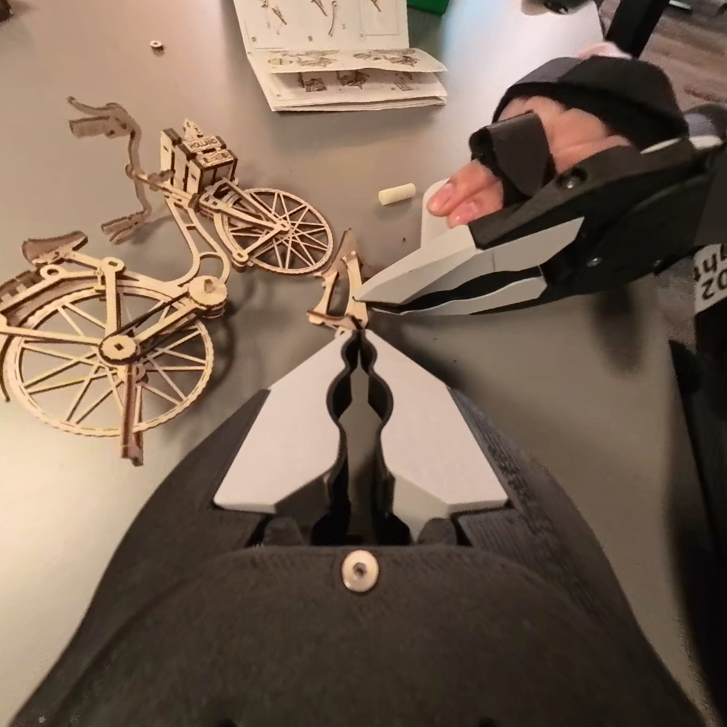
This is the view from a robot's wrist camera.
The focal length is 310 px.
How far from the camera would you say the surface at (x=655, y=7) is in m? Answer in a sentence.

That's 0.678 m.

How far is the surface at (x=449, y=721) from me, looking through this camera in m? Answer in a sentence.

That's 0.037 m.

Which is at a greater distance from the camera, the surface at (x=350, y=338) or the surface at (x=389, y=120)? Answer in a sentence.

The more distant is the surface at (x=389, y=120).

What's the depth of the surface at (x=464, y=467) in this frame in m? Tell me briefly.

About 0.072 m.

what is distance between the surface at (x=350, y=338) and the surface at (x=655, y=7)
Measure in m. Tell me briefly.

About 1.159 m, straight-line.

